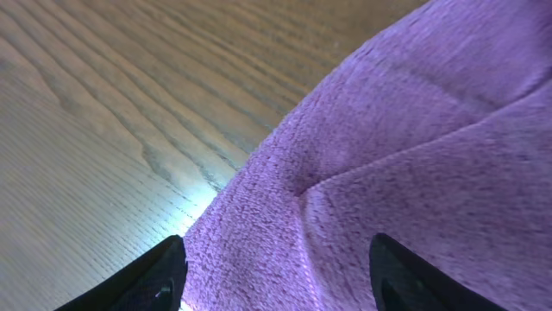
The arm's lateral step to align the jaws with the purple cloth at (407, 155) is 2.5 inches to the right.
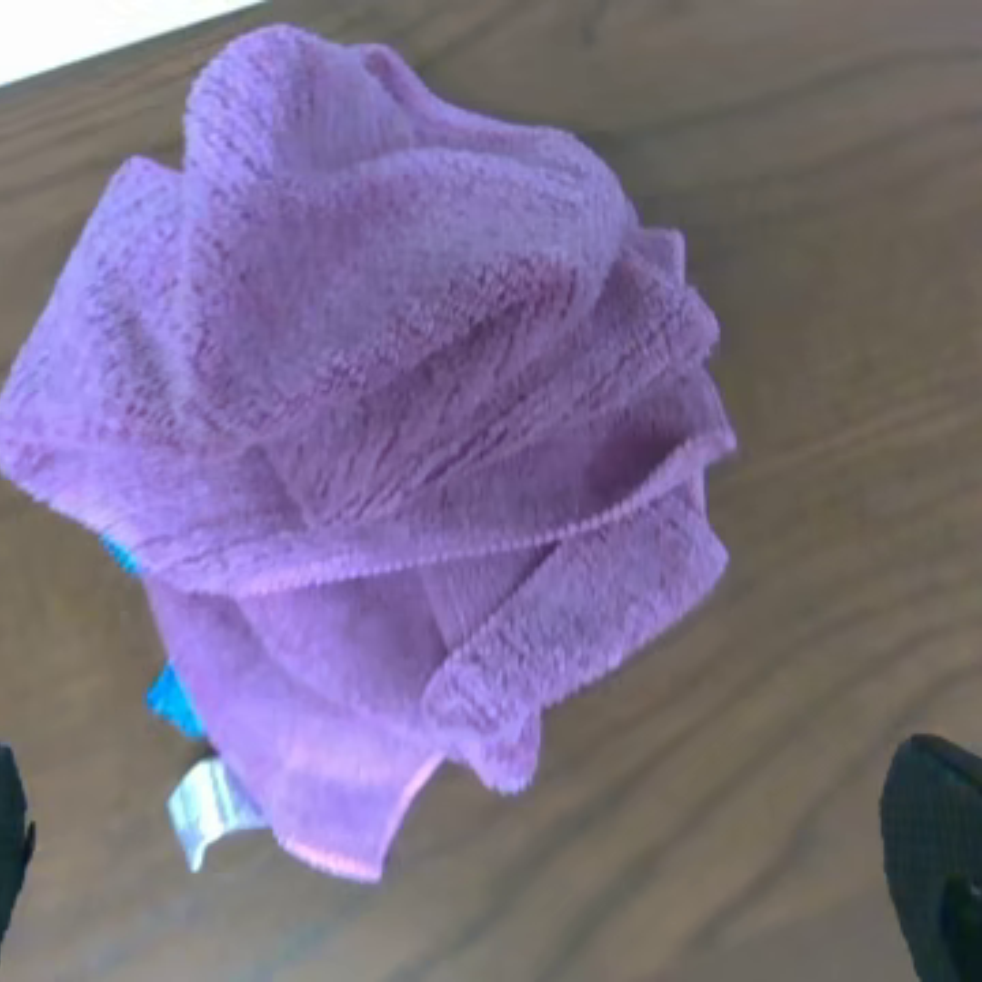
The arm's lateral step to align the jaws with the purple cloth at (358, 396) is 0.7 inches to the left.
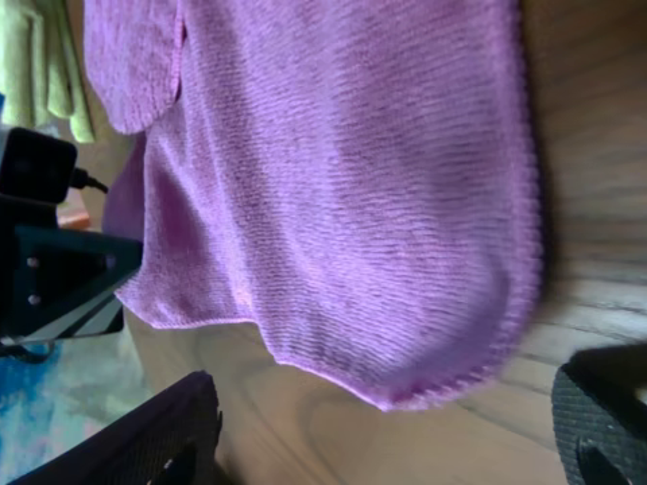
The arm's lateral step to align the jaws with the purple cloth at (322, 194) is 0.7 inches to the left.
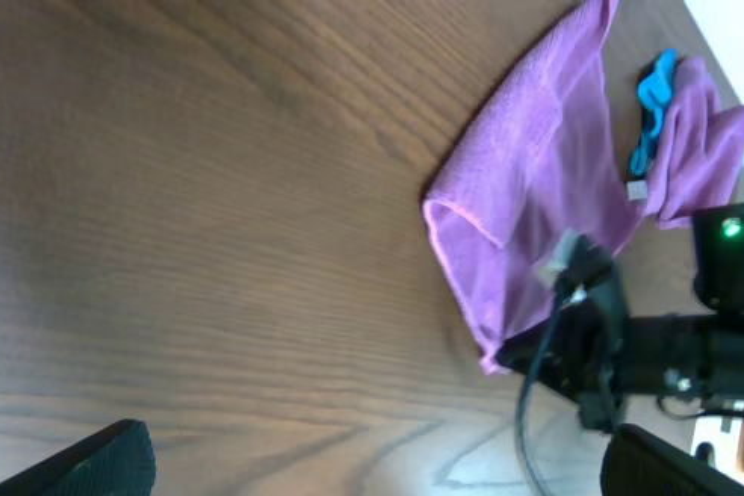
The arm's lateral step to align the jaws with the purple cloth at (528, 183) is 5.3 inches to the right.
